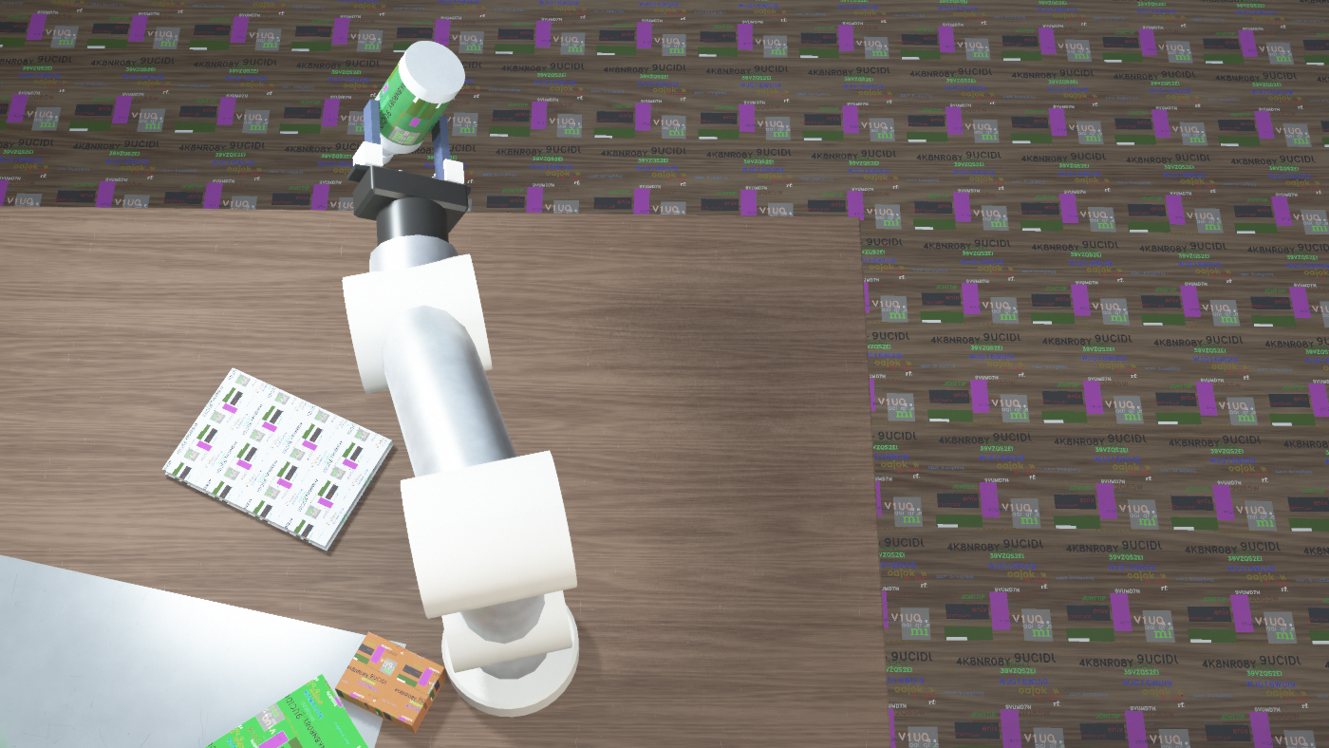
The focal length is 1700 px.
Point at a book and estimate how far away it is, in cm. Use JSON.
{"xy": [278, 458], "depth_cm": 189.2}
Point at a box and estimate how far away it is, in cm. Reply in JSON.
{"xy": [391, 682], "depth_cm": 175.7}
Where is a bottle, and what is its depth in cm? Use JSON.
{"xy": [417, 96], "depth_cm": 161.4}
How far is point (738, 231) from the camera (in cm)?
206.2
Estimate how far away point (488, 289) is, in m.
2.018
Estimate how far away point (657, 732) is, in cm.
176.4
